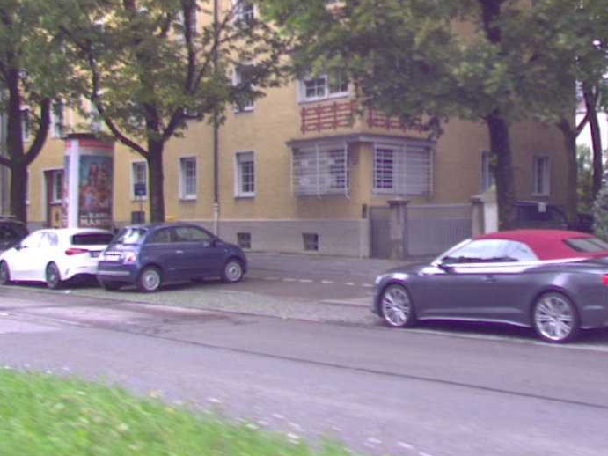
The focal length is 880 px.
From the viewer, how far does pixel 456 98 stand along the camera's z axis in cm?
1380

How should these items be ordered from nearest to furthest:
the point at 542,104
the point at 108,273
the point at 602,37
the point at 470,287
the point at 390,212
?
the point at 470,287 < the point at 602,37 < the point at 542,104 < the point at 108,273 < the point at 390,212

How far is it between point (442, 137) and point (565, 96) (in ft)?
43.4

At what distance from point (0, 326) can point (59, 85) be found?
8866 mm

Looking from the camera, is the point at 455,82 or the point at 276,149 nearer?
the point at 455,82

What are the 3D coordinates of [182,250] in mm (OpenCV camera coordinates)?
(-2696, 480, 20680)

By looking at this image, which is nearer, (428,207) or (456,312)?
(456,312)

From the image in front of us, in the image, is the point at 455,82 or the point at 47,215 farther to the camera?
the point at 47,215

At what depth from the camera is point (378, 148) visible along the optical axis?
28268 millimetres

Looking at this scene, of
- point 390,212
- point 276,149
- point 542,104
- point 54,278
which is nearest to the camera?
point 542,104

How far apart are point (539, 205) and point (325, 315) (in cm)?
2123

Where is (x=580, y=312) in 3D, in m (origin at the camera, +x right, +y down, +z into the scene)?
(3.37, 1.01, 10.42)

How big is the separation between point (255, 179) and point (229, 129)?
238 centimetres

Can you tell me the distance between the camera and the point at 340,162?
28172mm

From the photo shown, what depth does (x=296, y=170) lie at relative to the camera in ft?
98.9

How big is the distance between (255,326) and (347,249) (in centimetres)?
1464

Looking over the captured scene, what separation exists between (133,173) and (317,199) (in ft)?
39.6

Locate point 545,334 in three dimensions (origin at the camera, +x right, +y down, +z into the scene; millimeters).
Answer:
(3051, 1313, 10793)

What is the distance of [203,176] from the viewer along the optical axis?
3445cm

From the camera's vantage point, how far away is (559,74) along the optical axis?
43.3 feet

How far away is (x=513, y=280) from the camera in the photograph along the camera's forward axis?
11247 mm

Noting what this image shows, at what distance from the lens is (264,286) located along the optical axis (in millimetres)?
21319

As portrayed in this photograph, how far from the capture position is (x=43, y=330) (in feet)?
44.3
